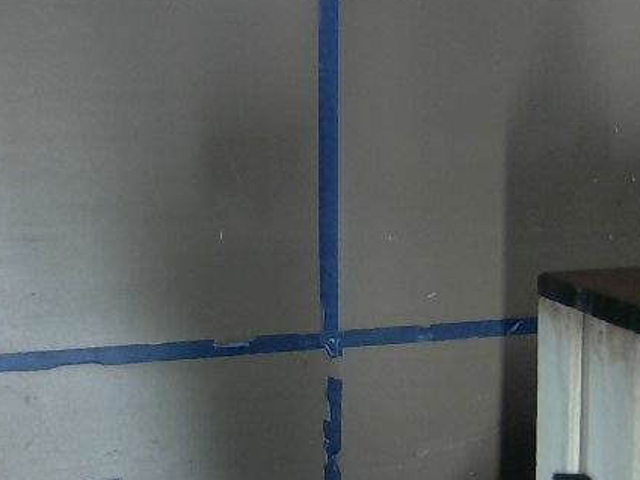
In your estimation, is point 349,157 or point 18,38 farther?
point 349,157

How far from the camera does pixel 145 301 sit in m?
0.349

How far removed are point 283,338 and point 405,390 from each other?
0.076 meters

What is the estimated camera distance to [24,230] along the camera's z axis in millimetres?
329

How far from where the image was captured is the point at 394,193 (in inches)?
14.36

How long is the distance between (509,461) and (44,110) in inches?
12.56

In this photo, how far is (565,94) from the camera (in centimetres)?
37.4

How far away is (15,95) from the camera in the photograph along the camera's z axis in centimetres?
31.6

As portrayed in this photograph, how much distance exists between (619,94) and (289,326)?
214mm

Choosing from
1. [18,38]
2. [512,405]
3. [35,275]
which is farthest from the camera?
[512,405]

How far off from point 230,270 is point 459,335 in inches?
5.22

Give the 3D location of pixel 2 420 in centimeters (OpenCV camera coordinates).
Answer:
(-16.2, 9.2, 34.6)

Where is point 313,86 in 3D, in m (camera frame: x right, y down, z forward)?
(-0.003, -0.076, 0.345)

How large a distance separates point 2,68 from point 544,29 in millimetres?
266

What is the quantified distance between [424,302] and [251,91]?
0.146 m

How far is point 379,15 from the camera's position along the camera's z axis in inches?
13.57

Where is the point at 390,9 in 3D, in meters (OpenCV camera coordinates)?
(0.034, -0.113, 0.345)

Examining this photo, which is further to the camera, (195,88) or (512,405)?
(512,405)

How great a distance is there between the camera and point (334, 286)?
368 millimetres

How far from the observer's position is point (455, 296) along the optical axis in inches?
15.13

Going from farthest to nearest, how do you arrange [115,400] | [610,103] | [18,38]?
1. [610,103]
2. [115,400]
3. [18,38]

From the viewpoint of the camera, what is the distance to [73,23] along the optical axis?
0.316m

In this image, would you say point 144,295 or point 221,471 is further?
point 221,471
